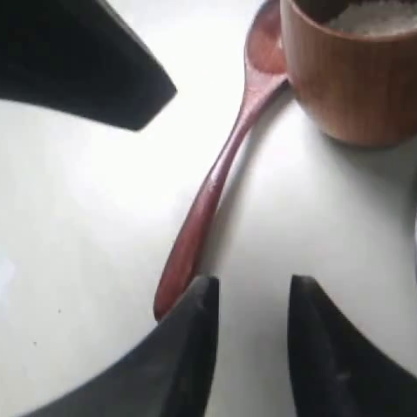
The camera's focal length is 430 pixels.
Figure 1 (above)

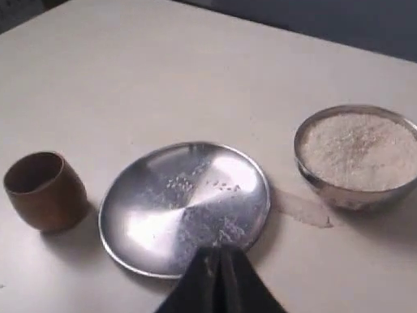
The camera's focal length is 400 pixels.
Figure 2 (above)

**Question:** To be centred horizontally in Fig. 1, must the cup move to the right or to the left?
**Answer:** left

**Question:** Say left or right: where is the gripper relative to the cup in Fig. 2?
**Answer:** right

